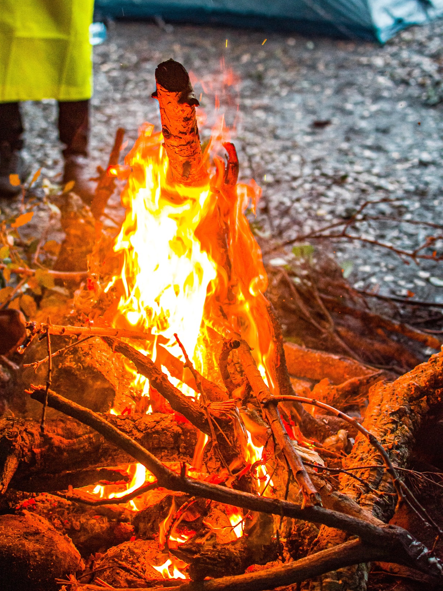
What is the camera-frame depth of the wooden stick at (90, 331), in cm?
184.9
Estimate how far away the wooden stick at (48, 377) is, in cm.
160.2
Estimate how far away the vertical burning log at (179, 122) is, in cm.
186.1
